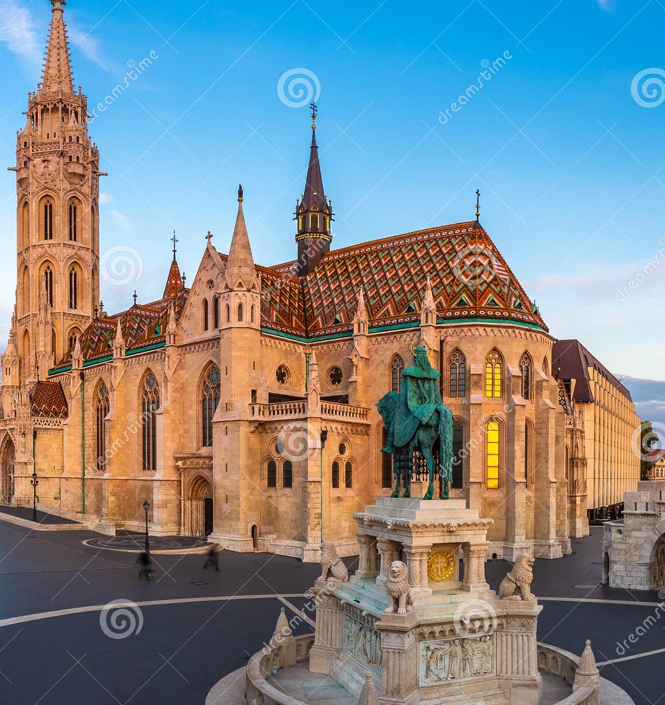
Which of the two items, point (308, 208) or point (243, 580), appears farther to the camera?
point (308, 208)

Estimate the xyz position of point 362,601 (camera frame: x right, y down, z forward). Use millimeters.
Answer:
(574, 4749, 13395)

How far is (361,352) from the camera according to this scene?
37876mm

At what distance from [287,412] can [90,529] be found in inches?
684

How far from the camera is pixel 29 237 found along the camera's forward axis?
2364 inches

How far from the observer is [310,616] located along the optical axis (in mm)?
21008

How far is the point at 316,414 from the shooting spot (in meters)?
33.9

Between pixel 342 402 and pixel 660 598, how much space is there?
1933 cm

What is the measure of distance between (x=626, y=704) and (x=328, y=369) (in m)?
28.4

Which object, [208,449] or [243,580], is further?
[208,449]

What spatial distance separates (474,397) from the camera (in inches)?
1348

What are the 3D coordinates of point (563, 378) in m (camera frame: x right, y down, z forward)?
(19.02, 2.12, 57.06)

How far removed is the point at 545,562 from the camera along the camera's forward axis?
110ft

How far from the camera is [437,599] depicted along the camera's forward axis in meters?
12.5

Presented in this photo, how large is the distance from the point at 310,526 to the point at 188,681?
18.5 metres

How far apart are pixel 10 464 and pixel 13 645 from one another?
140 feet

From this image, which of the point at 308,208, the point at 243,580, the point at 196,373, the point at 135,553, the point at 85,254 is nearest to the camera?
the point at 243,580

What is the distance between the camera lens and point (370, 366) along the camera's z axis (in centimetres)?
3820

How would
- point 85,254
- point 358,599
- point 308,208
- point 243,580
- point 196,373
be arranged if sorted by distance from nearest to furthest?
point 358,599, point 243,580, point 196,373, point 308,208, point 85,254

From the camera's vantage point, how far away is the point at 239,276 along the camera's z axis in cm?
3733

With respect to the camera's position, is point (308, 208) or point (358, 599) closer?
point (358, 599)

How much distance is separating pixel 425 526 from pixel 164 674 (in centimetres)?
715

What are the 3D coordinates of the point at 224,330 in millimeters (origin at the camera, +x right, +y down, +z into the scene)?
(-5634, -1111, 37839)
